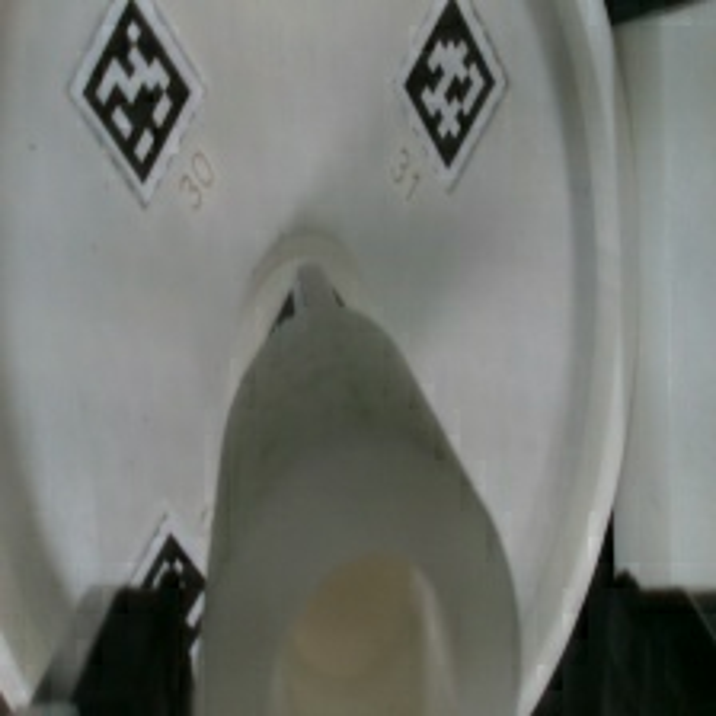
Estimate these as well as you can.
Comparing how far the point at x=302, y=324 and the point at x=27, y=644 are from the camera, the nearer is the point at x=302, y=324.
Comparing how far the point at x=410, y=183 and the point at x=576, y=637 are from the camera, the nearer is the point at x=410, y=183.
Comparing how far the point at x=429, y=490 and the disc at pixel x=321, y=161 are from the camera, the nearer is the point at x=429, y=490.
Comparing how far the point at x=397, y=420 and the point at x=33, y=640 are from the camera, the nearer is the point at x=397, y=420.
